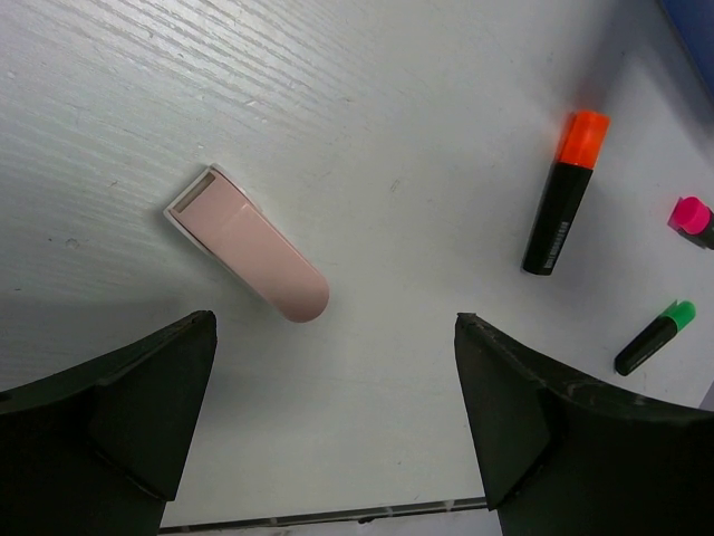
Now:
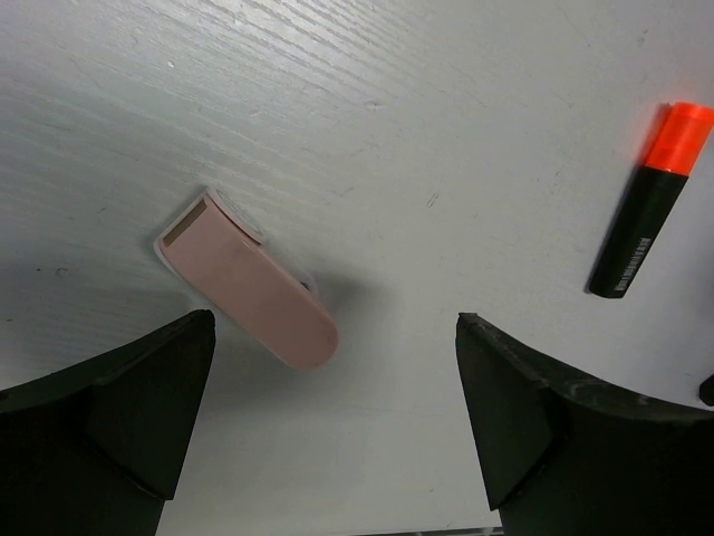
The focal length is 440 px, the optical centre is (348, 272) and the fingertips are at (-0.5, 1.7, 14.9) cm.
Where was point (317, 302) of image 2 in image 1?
[311, 264]
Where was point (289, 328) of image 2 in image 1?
[289, 286]
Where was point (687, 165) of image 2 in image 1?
[592, 161]
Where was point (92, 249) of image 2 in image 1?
[101, 221]
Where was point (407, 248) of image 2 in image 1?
[376, 227]
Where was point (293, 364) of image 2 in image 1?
[292, 318]
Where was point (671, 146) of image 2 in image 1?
[578, 145]
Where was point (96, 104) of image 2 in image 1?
[113, 88]
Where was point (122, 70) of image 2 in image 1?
[137, 60]
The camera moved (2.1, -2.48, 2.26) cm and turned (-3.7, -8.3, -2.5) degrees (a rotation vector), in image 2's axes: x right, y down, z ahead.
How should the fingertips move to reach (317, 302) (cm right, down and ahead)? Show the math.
Same point in image 1: (311, 264)
Lens distortion: small
With the camera's turn undone = (311, 264) rotated by (3.7, 8.3, 2.5) degrees = (376, 235)
Disparity in y = 235 - 302 = -67 px
Pixels from centre = 235 - 272 = -37 px
Depth = (focal length · move down - pixels from centre · move ahead) / disparity = (440 · (-2.48) - (-37) · 2.26) / (-67) = (-1091.2 - (-83.62)) / (-67) = -1007.58 / (-67) = 15.0 cm
Right of the camera = (x - centre x) · depth / focal length = (317 - 348) · 15.0 / 440 = -1.1 cm
Down from the camera = (y - centre y) · depth / focal length = (302 - 272) · 15.0 / 440 = 1.0 cm
From the fingertips = (right, down, depth) - fingertips = (-1.1, 1.0, 15.0) - (-0.5, 1.7, 14.9) = (-0.6, -0.7, 0.1) cm
Between the fingers? maybe
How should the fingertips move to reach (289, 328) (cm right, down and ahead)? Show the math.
Same point in image 1: (289, 286)
Lens distortion: small
With the camera's turn undone = (289, 286) rotated by (3.7, 8.3, 2.5) degrees = (353, 256)
Disparity in y = 256 - 328 = -72 px
Pixels from centre = 256 - 272 = -16 px
Depth = (focal length · move down - pixels from centre · move ahead) / disparity = (440 · (-2.48) - (-16) · 2.26) / (-72) = (-1091.2 - (-36.16)) / (-72) = -1055.04 / (-72) = 14.7 cm
Right of the camera = (x - centre x) · depth / focal length = (289 - 348) · 14.7 / 440 = -2.0 cm
Down from the camera = (y - centre y) · depth / focal length = (328 - 272) · 14.7 / 440 = 1.9 cm
From the fingertips = (right, down, depth) - fingertips = (-2.0, 1.9, 14.7) - (-0.5, 1.7, 14.9) = (-1.5, 0.2, -0.2) cm
Between the fingers? yes
